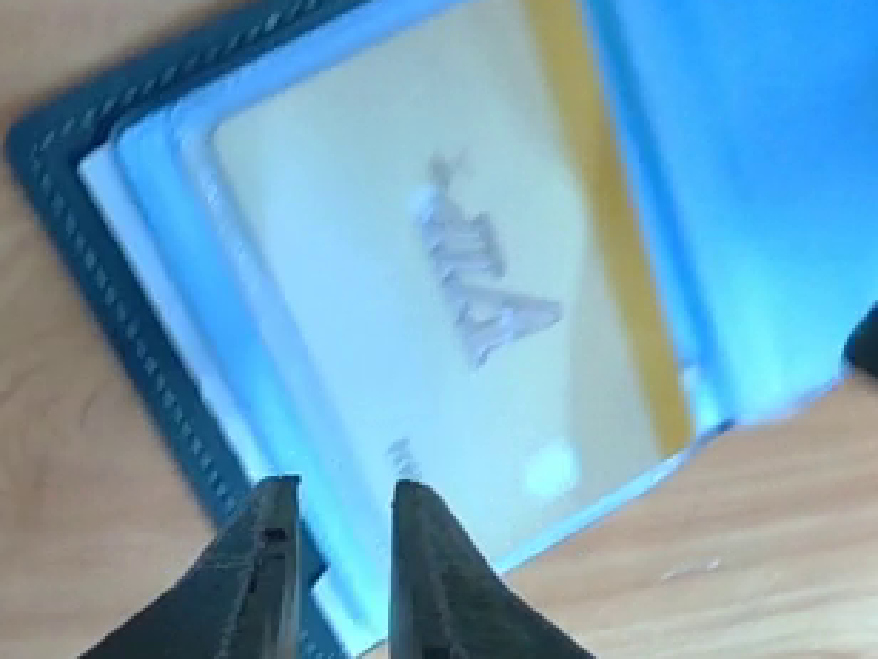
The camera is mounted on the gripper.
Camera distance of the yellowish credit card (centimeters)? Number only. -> 17.0
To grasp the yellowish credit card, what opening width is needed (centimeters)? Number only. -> 5.4
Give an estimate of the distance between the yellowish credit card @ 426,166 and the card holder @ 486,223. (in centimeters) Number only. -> 1.3
